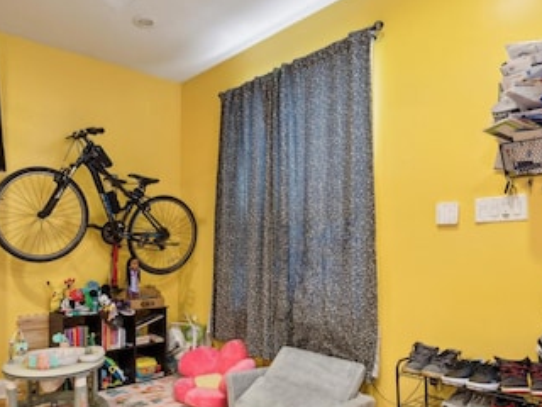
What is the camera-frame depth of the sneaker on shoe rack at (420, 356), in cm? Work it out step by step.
Edges: (427, 344), (415, 372)
Real span across the line of sight ≈ 15.6 cm
Apparent span = sqrt((427 - 415)^2 + (372 - 344)^2) = 30 px
Focal length ≈ 430 px
Distance = focal length * real span / apparent span = 430 * 15.6 / 30 = 223.6 cm
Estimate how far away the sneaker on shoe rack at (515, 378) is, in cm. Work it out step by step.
Edges: (513, 360), (513, 393)
Real span across the line of sight ≈ 14.3 cm
Apparent span = 393 - 360 = 33 px
Distance = focal length * real span / apparent span = 430 * 14.3 / 33 = 186.3 cm
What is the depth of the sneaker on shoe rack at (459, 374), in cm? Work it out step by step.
Edges: (442, 381), (476, 361)
Real span across the line of sight ≈ 18.5 cm
Apparent span = sqrt((476 - 442)^2 + (381 - 361)^2) = 39 px
Distance = focal length * real span / apparent span = 430 * 18.5 / 39 = 204.0 cm
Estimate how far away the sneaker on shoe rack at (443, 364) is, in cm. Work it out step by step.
Edges: (453, 349), (430, 375)
Real span across the line of sight ≈ 17.3 cm
Apparent span = sqrt((453 - 430)^2 + (375 - 349)^2) = 35 px
Distance = focal length * real span / apparent span = 430 * 17.3 / 35 = 212.5 cm
